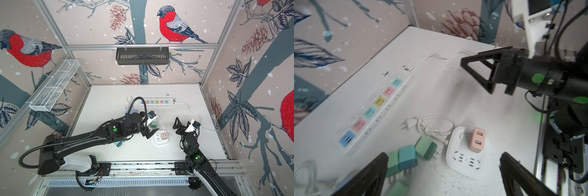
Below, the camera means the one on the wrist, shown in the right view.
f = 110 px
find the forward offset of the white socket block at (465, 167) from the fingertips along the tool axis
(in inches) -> That'd be 3.8 in.
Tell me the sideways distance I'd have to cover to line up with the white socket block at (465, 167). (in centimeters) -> Looks like 5.4 cm right.
